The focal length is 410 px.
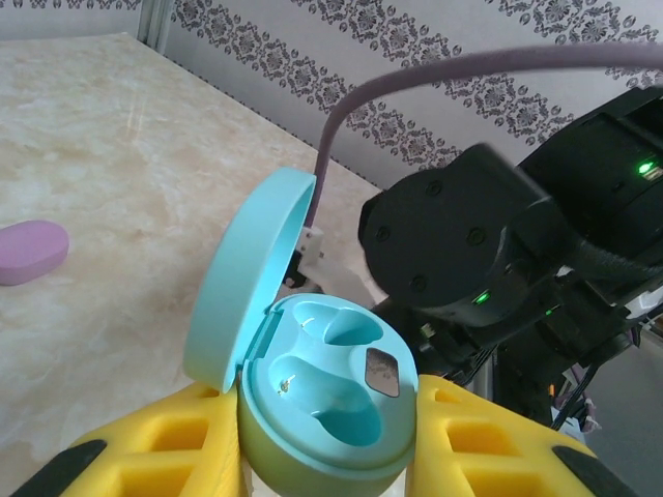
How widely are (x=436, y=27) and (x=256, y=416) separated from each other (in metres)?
0.69

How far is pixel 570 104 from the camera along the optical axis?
2.009 feet

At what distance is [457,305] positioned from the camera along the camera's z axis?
148 millimetres

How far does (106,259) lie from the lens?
35.2 cm

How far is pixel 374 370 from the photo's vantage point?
91 millimetres

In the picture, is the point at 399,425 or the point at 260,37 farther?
the point at 260,37

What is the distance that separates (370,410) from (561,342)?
0.42 m

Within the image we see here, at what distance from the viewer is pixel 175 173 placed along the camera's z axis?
1.585 ft

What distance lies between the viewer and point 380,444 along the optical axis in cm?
7.4

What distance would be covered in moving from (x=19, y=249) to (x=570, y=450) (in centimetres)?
35.4

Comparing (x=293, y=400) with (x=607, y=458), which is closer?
(x=293, y=400)

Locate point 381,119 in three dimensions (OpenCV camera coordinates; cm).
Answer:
(10.0, -23.3, 71.6)

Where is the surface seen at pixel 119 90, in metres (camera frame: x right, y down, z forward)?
(-0.286, -0.225, 0.563)

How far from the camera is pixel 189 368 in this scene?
0.07 meters

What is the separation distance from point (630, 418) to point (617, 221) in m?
0.49

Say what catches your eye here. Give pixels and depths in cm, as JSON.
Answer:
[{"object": "case", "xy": [332, 399], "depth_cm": 8.6}]

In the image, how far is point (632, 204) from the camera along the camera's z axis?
179 mm
